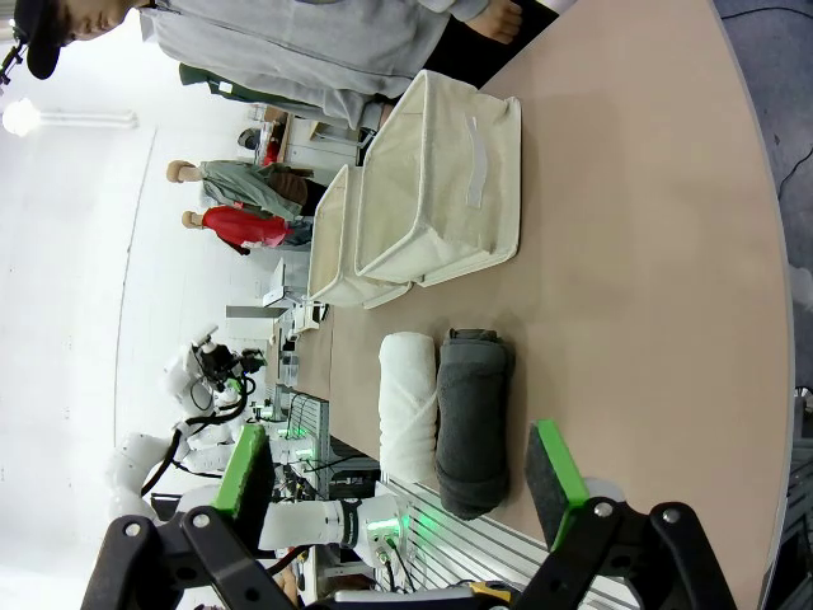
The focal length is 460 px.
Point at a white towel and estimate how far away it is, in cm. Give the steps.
Position in the image: (408, 397)
Endpoints: (407, 333), (407, 481)
Size in pixels = 481 - 333 = 148 px
Actual size: about 21.2 cm
Depth = focal length * actual size / size in pixels = 460 * 21.2 / 148 = 65.9 cm
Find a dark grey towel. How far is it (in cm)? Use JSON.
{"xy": [475, 371], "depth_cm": 48.5}
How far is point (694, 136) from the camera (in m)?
0.30
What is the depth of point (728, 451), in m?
0.26
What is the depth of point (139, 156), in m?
5.04
